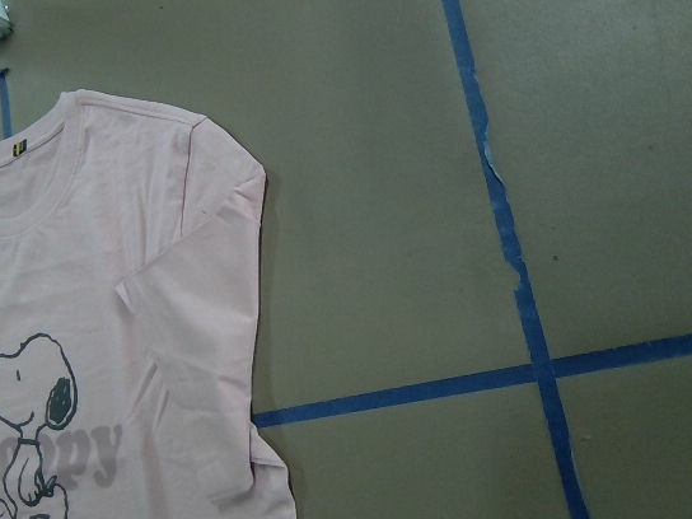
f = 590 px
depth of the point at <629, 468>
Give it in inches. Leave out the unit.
11.8

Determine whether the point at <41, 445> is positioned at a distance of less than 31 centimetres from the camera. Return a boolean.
false

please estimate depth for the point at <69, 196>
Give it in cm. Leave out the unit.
48.0

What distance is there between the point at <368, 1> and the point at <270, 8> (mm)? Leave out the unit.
76

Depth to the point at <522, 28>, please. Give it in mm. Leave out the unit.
342

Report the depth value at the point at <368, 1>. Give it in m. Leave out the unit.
0.385

